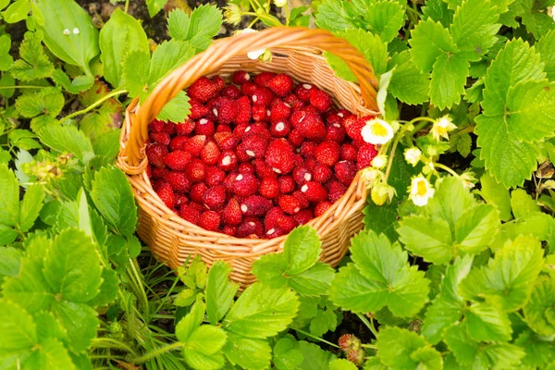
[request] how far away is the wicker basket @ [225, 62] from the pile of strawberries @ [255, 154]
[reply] Roughly 5.9 centimetres in a straight line.
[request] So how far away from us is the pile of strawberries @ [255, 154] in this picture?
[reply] Its depth is about 55.7 centimetres.
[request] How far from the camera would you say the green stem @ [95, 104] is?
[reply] About 57.8 centimetres.
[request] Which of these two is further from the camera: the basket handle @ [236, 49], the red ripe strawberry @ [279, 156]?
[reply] I think the red ripe strawberry.
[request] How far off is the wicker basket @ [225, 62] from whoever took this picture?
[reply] I'd estimate 54.2 centimetres.
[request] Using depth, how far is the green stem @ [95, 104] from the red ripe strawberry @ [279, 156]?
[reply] 12.5 centimetres or so.
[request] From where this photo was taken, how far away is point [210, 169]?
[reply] Looks like 56.4 centimetres.
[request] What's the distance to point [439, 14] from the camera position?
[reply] Looks like 54.6 centimetres.
